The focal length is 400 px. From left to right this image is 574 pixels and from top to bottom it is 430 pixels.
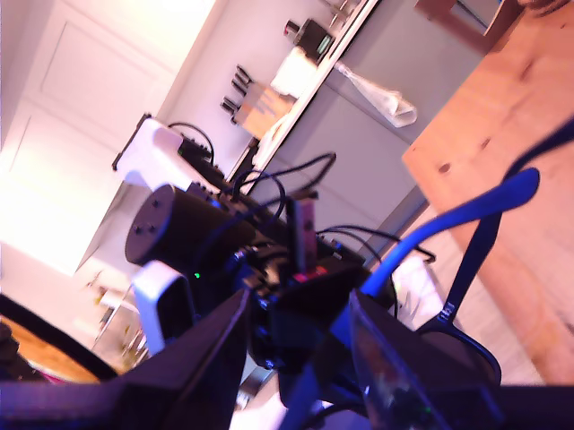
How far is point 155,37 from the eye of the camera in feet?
7.19

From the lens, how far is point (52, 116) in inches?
93.88

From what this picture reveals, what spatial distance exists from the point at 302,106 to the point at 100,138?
4.130 ft

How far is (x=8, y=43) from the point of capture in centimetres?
219.3

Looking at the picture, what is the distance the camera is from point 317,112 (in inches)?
83.15

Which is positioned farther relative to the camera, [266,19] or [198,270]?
[266,19]

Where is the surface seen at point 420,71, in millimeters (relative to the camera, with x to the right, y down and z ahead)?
(606, -697, 1944)

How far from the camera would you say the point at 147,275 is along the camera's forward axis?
0.816 ft

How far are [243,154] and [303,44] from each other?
782mm

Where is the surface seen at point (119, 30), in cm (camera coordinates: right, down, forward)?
(-92.5, -99.5, 217.5)

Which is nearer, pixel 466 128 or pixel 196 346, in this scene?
pixel 196 346

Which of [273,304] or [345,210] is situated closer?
[273,304]

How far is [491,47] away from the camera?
82.1cm

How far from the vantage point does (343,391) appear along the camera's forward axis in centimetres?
21.8

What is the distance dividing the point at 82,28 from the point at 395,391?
259.7 centimetres

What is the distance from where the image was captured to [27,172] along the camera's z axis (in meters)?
2.54

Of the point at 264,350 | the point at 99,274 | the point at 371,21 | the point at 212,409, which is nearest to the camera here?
the point at 212,409

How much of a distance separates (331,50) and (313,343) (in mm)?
2211

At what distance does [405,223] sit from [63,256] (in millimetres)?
2315

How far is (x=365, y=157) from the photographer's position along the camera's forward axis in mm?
2198

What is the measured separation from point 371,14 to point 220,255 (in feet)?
6.16

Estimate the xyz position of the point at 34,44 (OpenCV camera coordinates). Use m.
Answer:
(-1.406, -0.941, 2.206)

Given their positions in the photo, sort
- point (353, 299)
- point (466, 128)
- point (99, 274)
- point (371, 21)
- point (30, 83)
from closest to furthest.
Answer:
point (353, 299) → point (466, 128) → point (371, 21) → point (30, 83) → point (99, 274)
